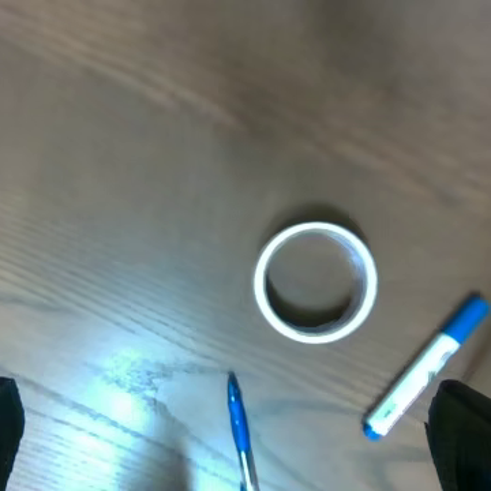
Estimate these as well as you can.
Do you know how far the fingertips are from the blue pen at column 426, row 367, in inches?
=> 12.0in
How much reach is still needed along the approach axis to get level with the tape roll at column 319, row 334, in inches?
=> 8.0in
how far left-right is the tape roll at column 319, row 334 relative to the hand
(Unit: inches)
=> right 3.0in
